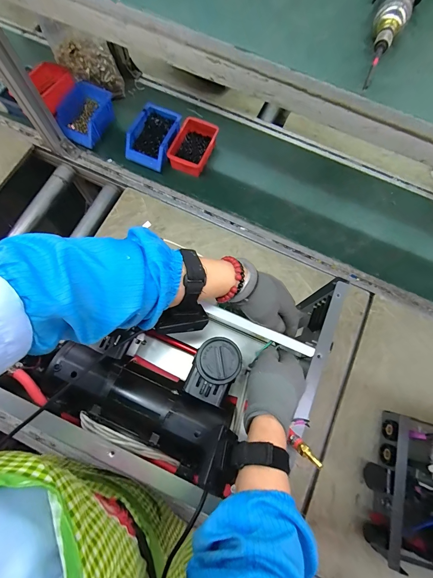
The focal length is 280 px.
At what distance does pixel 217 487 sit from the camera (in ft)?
1.010

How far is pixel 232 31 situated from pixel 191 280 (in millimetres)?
368

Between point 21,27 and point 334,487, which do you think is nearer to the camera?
point 334,487

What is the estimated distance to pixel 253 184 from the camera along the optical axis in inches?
29.89

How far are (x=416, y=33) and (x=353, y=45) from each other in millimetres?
98

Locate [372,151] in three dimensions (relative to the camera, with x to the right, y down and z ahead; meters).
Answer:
(0.468, -0.411, 0.841)

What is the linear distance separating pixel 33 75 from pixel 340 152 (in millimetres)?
862

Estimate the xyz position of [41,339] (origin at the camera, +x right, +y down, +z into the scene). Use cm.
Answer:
(-15.5, 4.5, 24.8)

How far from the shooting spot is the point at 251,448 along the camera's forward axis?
0.303 m

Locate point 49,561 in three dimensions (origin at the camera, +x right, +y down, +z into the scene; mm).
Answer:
(-103, 168, 173)

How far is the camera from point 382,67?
1.250 feet

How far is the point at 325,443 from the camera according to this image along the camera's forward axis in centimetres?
61.1

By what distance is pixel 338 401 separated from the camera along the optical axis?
0.642 metres

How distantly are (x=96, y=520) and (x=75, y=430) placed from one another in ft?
0.509

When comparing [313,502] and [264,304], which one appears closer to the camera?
[264,304]

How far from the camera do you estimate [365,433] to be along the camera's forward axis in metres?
0.617

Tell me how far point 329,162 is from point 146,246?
2.338 ft

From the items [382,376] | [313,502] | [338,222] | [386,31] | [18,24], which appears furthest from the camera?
[18,24]

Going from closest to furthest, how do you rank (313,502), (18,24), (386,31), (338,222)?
1. (386,31)
2. (313,502)
3. (338,222)
4. (18,24)

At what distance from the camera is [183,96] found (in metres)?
0.857

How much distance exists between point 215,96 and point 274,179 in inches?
14.29

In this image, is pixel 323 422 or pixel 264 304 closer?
pixel 264 304

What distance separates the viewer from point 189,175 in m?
0.783
